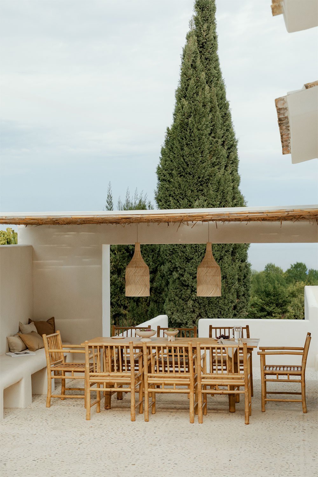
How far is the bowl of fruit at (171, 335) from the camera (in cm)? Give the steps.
Edges: (163, 332), (178, 332)
True size ≈ 19.8 cm
Size in the image = 178 - 163 = 15 px
Focal length ≈ 510 px
Distance = focal length × true size / size in the image = 510 × 19.8 / 15 = 673.2 cm
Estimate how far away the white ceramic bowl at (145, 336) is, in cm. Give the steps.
Edges: (135, 332), (156, 332)
True size ≈ 29.8 cm
Size in the image = 156 - 135 = 21 px
Distance = focal length × true size / size in the image = 510 × 29.8 / 21 = 723.7 cm
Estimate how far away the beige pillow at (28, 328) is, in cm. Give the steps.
Edges: (19, 328), (36, 328)
True size ≈ 27.7 cm
Size in the image = 36 - 19 = 17 px
Distance = focal length × true size / size in the image = 510 × 27.7 / 17 = 831.0 cm
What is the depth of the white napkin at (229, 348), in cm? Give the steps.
Edges: (223, 338), (237, 355)
True size ≈ 29.6 cm
Size in the image = √((237 - 223)² + (355 - 338)²) = 22 px
Distance = focal length × true size / size in the image = 510 × 29.6 / 22 = 686.2 cm
